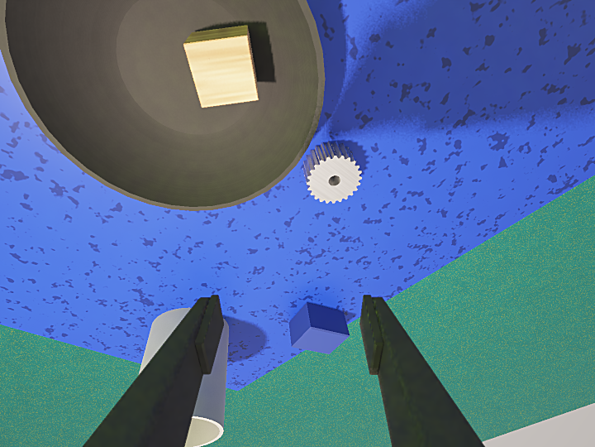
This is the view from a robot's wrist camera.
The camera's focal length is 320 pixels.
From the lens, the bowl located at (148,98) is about 17.5 cm away.
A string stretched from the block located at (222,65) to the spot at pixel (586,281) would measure 228.3 cm.
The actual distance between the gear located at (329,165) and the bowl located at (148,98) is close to 10.9 cm.
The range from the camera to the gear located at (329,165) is 19.7 cm.
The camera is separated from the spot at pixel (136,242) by 24.4 cm.
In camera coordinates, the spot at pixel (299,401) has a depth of 232.1 cm.
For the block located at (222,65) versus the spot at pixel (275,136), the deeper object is the spot at pixel (275,136).
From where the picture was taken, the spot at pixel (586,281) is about 172.5 cm away.
